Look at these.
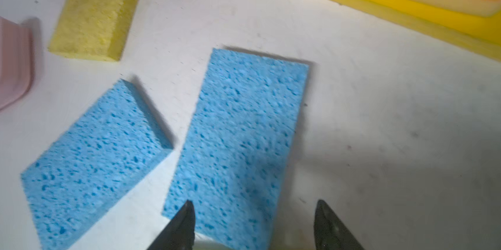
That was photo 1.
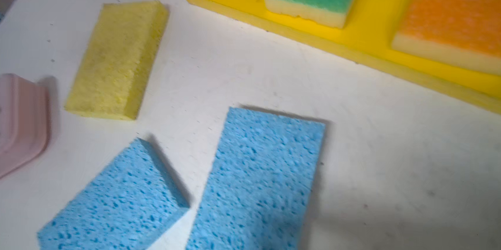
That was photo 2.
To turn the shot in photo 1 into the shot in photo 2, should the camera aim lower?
no
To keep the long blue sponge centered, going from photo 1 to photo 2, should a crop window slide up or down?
down
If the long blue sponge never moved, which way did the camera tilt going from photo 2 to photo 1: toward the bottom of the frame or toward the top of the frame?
toward the bottom of the frame
